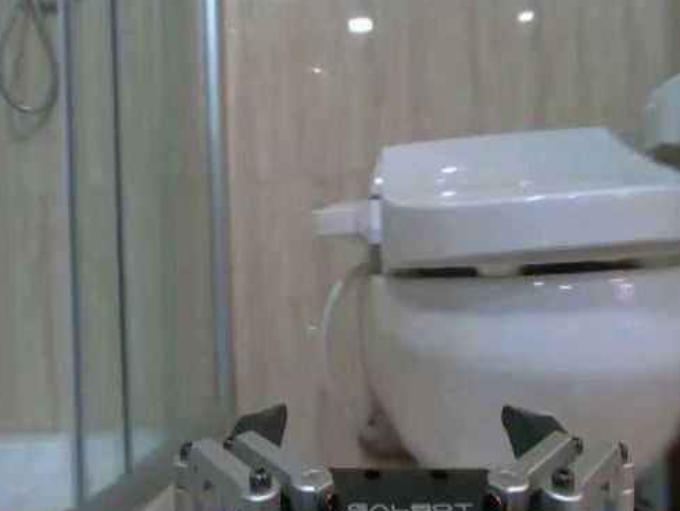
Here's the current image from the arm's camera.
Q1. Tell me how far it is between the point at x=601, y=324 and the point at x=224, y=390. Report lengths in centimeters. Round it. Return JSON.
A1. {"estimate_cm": 90}

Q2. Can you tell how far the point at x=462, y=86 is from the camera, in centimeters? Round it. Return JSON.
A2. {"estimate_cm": 104}

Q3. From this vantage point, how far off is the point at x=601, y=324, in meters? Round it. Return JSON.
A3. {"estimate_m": 0.35}

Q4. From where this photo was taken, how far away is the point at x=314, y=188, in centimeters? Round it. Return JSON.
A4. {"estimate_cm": 107}

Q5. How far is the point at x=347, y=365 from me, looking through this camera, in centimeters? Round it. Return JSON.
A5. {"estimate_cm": 104}

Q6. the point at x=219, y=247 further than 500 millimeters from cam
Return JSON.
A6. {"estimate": true}

